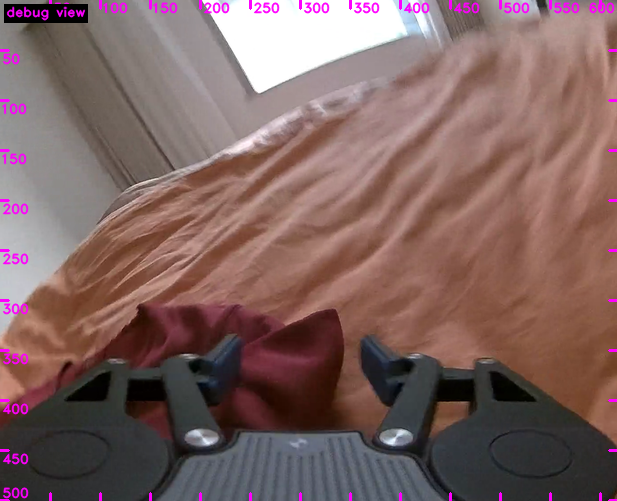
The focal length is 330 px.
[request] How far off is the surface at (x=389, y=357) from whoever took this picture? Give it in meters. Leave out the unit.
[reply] 0.098
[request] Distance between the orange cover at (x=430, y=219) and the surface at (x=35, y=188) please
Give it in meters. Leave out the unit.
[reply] 2.389
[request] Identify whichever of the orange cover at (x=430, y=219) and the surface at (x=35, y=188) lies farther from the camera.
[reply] surface at (x=35, y=188)
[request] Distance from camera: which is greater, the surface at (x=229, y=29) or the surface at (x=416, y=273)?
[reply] surface at (x=229, y=29)
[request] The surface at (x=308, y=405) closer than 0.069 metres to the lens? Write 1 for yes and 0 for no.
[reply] 0
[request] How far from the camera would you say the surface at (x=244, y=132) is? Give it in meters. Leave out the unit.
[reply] 2.404
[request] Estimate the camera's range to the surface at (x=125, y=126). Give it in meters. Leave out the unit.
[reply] 2.218
